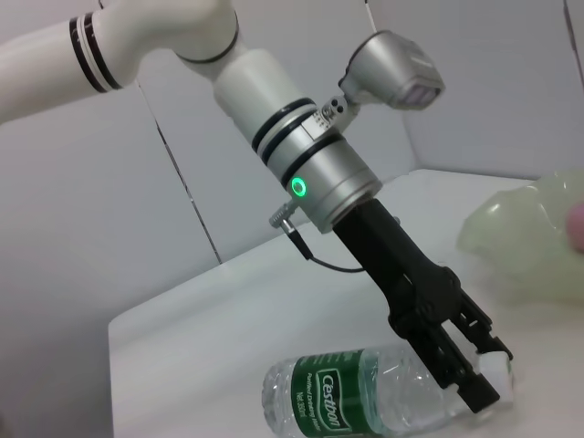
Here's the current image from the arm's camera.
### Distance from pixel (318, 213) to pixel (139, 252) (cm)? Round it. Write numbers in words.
Fifty-seven centimetres.

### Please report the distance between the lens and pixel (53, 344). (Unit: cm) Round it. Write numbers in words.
Eighty-eight centimetres.

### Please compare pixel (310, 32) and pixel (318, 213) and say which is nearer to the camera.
Pixel (318, 213).

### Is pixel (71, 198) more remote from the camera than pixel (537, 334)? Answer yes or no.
Yes.

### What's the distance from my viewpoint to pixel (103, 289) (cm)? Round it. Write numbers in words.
Eighty-nine centimetres.

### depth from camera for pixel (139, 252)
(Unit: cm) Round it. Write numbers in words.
Ninety centimetres.

